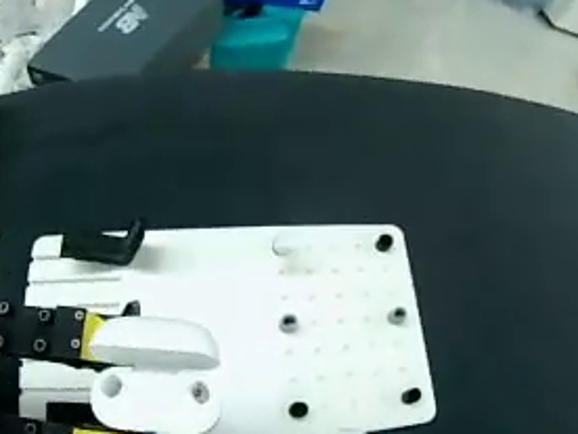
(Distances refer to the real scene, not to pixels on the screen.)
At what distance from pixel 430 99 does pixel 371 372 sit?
1.002 feet

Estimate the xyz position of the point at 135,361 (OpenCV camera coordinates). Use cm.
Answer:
(-5.7, 5.0, 14.6)

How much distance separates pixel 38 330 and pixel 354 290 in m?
0.23

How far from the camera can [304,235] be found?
33.9cm

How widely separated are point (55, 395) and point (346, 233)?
250 millimetres

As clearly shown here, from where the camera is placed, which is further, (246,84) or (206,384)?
(246,84)

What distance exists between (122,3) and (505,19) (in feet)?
7.05

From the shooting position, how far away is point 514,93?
1732mm

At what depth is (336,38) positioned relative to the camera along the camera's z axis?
1.71 metres

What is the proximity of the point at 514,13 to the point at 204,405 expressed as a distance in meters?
2.71

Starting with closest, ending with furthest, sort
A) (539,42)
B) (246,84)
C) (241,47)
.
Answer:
(246,84)
(241,47)
(539,42)

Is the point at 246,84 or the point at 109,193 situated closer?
the point at 109,193

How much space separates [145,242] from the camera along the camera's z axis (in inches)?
12.68

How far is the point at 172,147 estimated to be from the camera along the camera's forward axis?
380mm

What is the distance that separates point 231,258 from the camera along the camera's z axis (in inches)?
12.71

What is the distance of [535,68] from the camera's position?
1879 millimetres

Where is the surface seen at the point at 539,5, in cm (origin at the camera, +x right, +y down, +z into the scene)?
(144.2, -136.5, 216.7)

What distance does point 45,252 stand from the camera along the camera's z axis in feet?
1.01

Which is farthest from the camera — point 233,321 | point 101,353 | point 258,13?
point 258,13

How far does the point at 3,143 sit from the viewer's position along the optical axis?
14.55 inches

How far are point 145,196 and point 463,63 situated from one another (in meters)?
1.79

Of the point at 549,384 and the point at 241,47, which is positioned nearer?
the point at 549,384

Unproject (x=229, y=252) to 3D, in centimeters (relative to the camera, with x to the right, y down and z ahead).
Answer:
(-4.4, 2.6, 32.5)
